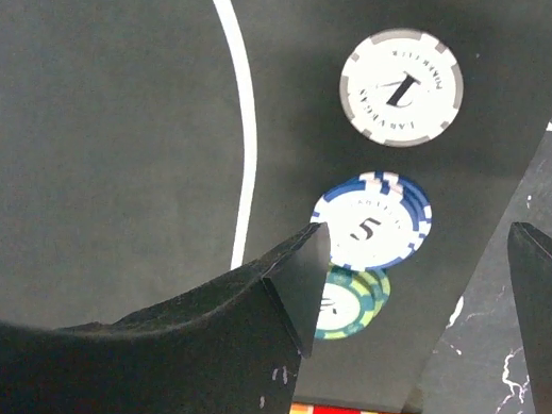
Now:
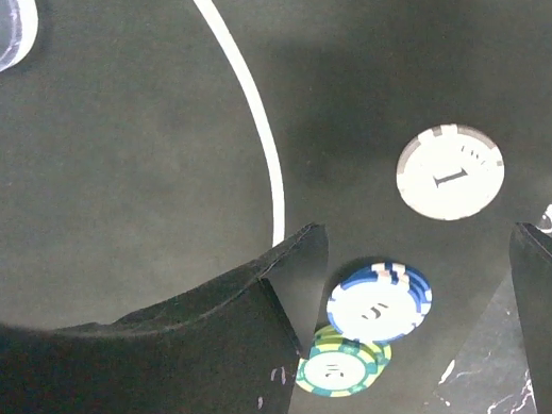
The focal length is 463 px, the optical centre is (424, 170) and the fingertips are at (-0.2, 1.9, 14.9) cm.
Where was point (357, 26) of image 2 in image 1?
out of view
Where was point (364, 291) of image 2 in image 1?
[351, 202]
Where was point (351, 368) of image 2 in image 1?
[344, 303]
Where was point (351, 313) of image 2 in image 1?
[338, 231]
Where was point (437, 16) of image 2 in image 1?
out of view
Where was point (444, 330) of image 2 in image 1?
[448, 258]
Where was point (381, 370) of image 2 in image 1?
[379, 307]
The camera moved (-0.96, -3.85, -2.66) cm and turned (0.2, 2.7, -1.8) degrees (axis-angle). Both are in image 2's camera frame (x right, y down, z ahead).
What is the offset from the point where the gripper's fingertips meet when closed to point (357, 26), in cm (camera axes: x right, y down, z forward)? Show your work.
Match in image 1: out of view, so can't triangulate
Estimated depth ~ 14.3 cm
Right of the camera = (x - centre x) * depth / focal length = (357 - 424) * 14.3 / 463 = -2.1 cm
Down from the camera = (y - centre y) * depth / focal length = (26 - 170) * 14.3 / 463 = -4.4 cm
From the fingertips = (right, down, depth) - fingertips = (-2.1, -4.4, 14.3) - (-0.2, 1.9, 14.9) = (-1.9, -6.3, -0.6) cm
Is that point where the fingertips would close? no
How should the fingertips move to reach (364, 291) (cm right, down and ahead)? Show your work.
Match in image 1: (351, 202)
Lens distortion: small
Corrected for the turn = (351, 202) rotated by (-0.2, -2.7, 1.8) degrees = (327, 201)
Parallax in y = 201 - 291 = -90 px
Pixels from centre = 201 - 170 = 31 px
Depth = (focal length * move down - pixels from centre * move ahead) / parallax = (463 * (-3.85) - 31 * (-2.66)) / (-90) = (-1782.55 - (-82.46)) / (-90) = -1700.09 / (-90) = 18.9 cm
Right of the camera = (x - centre x) * depth / focal length = (364 - 424) * 18.9 / 463 = -2.4 cm
Down from the camera = (y - centre y) * depth / focal length = (291 - 170) * 18.9 / 463 = 4.9 cm
From the fingertips = (right, down, depth) - fingertips = (-2.4, 4.9, 18.9) - (-0.2, 1.9, 14.9) = (-2.2, 3.0, 4.0) cm
Is that point where the fingertips would close? no
